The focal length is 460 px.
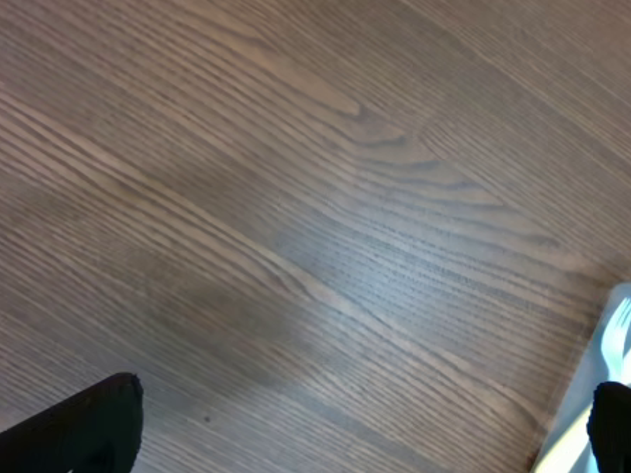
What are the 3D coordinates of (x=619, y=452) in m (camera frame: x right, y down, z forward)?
(0.056, 0.040, 0.078)

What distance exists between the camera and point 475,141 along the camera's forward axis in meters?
0.336

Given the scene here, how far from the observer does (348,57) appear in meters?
0.330

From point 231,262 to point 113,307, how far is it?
0.077 metres

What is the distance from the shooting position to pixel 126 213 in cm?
30.9

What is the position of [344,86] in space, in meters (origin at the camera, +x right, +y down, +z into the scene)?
(0.021, -0.108, 0.328)

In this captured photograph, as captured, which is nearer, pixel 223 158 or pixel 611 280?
pixel 223 158

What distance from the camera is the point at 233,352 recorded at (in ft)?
1.017

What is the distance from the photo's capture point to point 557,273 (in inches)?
13.28

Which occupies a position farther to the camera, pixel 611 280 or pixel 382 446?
pixel 611 280

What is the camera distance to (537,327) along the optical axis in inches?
13.11

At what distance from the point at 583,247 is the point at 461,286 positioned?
0.360ft

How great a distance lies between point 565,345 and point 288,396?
214mm

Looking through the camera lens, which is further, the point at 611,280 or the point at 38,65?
the point at 611,280

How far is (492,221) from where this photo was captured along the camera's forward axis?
33.4 cm

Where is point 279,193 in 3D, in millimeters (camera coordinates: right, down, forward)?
(-24, -29, 319)

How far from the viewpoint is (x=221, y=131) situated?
1.043ft

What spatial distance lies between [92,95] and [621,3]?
0.419 metres

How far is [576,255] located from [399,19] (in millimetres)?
229

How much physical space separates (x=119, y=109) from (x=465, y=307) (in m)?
0.274

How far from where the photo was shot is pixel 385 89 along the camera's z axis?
33.1 centimetres
